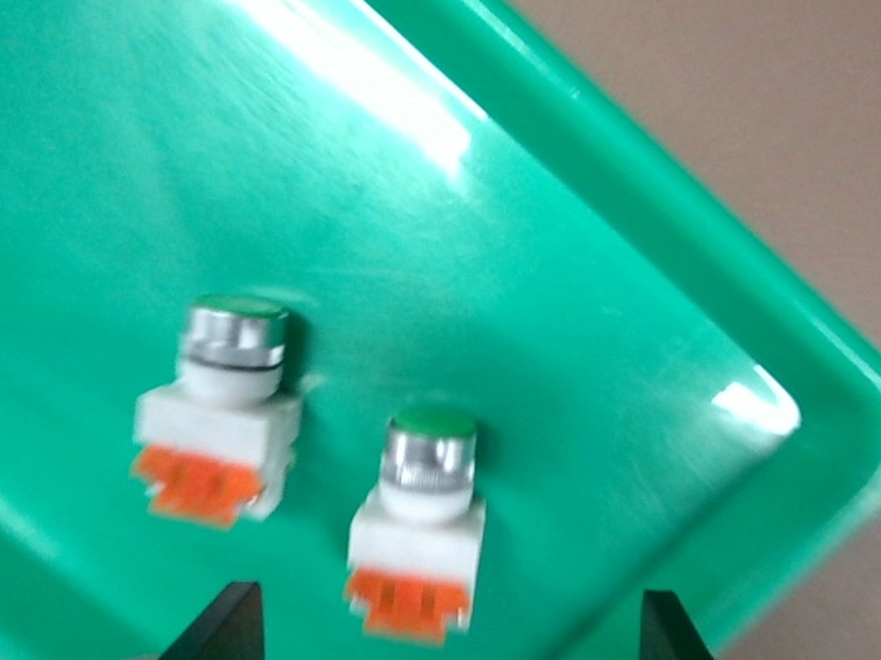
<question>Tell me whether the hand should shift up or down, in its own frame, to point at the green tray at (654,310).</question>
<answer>up</answer>
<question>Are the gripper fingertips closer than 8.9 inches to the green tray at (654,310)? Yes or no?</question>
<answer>yes</answer>
